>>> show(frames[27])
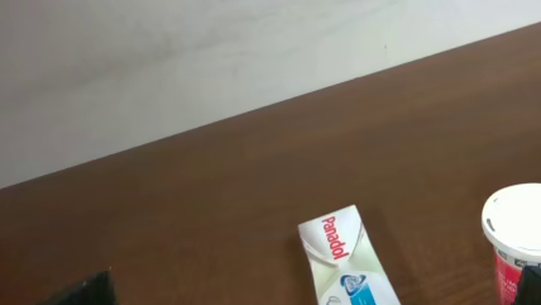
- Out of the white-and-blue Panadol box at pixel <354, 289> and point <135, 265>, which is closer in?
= white-and-blue Panadol box at pixel <354, 289>
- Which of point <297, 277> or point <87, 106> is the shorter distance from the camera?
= point <297, 277>
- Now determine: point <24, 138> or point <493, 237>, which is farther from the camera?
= point <24, 138>
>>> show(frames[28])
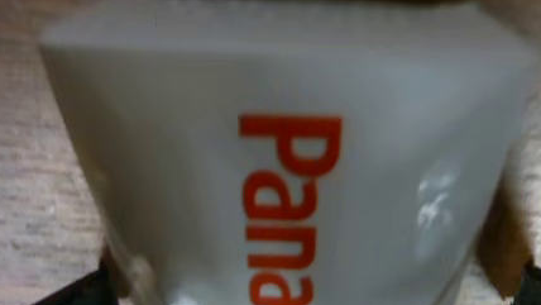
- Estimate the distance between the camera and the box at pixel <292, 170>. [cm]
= 4.8
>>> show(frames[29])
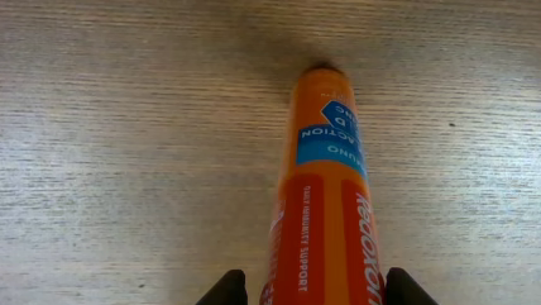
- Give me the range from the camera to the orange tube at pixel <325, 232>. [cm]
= 8.8
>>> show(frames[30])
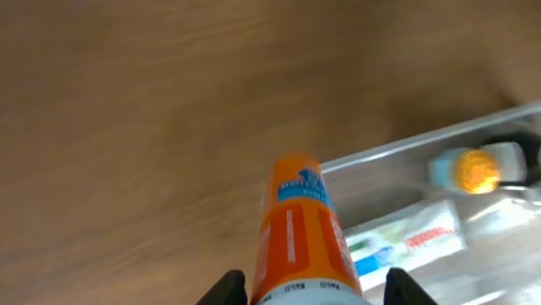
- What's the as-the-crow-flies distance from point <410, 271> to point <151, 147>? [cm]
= 27.2
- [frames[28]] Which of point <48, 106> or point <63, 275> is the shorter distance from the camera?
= point <48, 106>
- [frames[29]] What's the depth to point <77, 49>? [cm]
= 17.8
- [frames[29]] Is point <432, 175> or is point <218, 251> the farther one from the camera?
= point <218, 251>
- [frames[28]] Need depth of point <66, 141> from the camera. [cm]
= 8.5
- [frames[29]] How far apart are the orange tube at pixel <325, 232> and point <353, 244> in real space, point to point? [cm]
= 0.6
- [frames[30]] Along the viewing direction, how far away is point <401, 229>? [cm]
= 35.9
